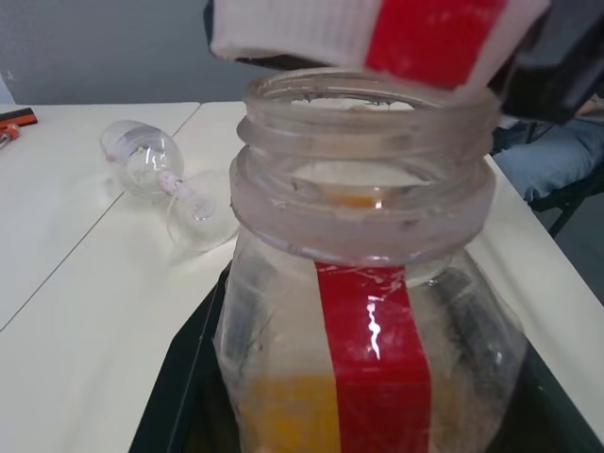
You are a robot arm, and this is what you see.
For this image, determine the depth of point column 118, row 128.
13.6 inches.

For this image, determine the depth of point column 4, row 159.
17.9 inches.

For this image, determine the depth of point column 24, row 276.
11.4 inches.

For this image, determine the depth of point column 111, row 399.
8.1 inches.

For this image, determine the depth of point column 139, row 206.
13.9 inches.

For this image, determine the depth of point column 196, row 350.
2.5 inches.

